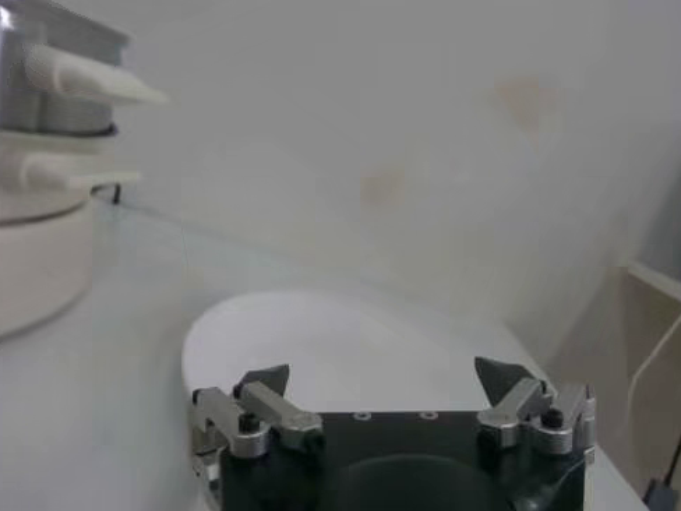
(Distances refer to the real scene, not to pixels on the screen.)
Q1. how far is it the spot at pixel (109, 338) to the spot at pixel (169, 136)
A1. 14.5 inches.

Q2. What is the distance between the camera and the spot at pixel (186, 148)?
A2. 25.9 inches.

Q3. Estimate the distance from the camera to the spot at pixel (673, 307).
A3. 23.4 inches.

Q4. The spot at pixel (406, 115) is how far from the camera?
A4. 25.8 inches.

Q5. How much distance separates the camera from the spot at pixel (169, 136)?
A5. 25.7 inches.

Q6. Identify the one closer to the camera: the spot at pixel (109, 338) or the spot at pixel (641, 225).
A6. The spot at pixel (109, 338).

